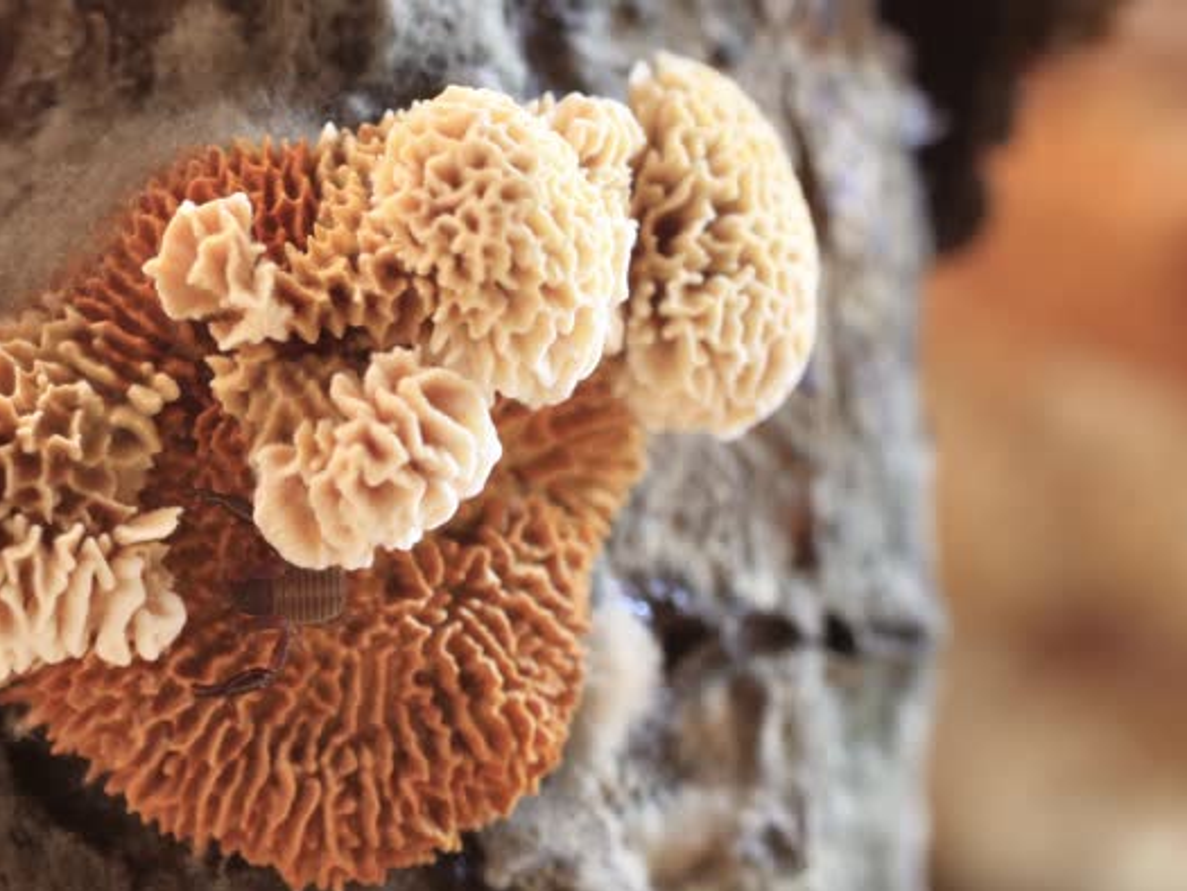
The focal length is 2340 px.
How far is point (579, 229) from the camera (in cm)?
6.3
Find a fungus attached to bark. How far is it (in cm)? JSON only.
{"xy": [335, 439], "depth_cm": 6.2}
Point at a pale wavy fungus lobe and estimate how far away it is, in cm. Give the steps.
Pixel: (410, 301)
Edges: (252, 464), (613, 102)
Span in the image = sqrt((613 - 252)**2 + (464 - 102)**2) = 511 px
Real span ~ 1.4 cm
Distance = focal length * real span / span in the image = 2340 * 1.4 / 511 = 6.4 cm
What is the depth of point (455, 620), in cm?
6.9
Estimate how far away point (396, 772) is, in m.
0.069
